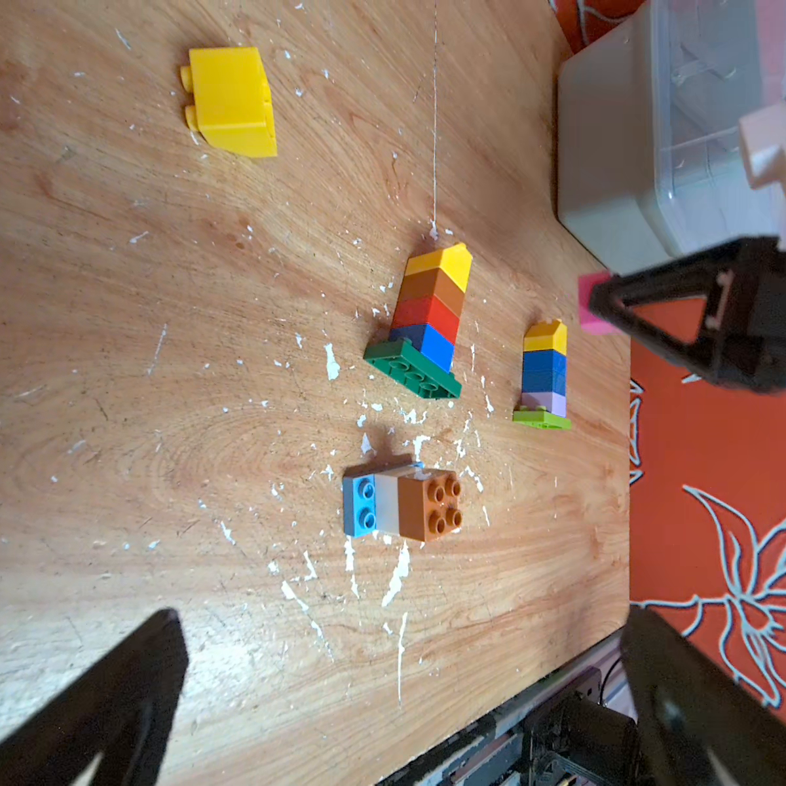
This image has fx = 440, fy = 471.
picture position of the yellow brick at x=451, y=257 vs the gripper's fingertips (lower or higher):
higher
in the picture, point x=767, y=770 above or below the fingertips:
below
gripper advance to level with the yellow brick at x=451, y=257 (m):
0.237
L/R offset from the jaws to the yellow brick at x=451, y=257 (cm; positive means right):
3.6
